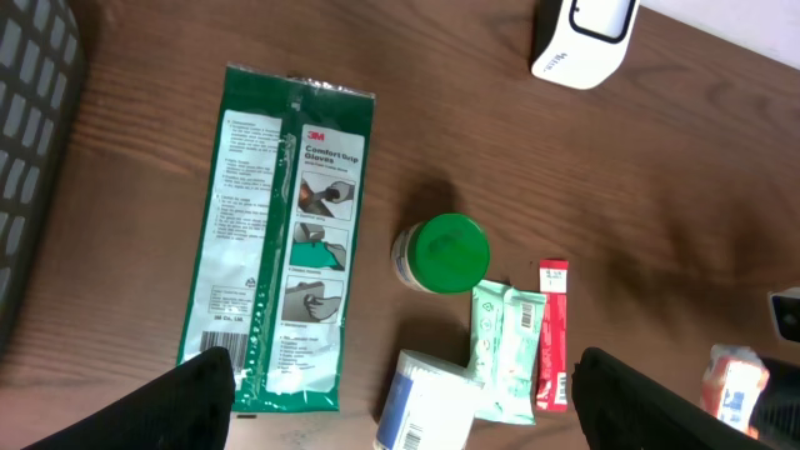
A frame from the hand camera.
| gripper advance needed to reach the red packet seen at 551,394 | 9.0 in |
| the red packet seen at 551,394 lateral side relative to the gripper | right |
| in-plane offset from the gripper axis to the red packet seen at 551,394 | 6.1 in to the right, then 10.6 in down |
